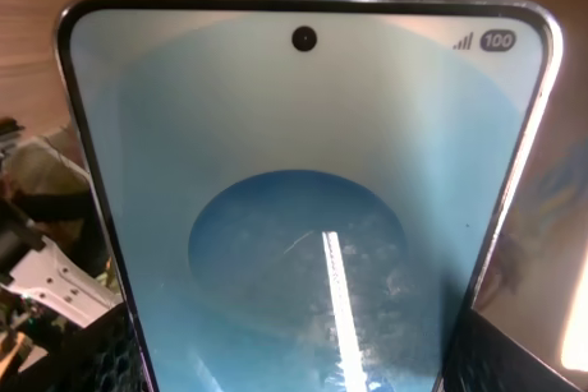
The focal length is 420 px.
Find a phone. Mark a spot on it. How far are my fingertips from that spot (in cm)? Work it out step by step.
Where the fingertips would meet: at (291, 325), depth: about 9.5 cm
Phone: at (307, 124), depth: about 6.6 cm
Forward = object depth - fingertip depth = 6.6 - 9.5 = -2.9 cm
Right of the fingertips: about 0.3 cm
Down from the fingertips: about -4.2 cm
Total distance = sqrt(forward^2 + right^2 + down^2) = sqrt((-2.9)^2 + 0.3^2 + (-4.2)^2) = 5.1 cm
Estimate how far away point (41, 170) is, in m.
2.118
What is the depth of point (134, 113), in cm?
6.6
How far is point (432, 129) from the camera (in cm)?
6.6
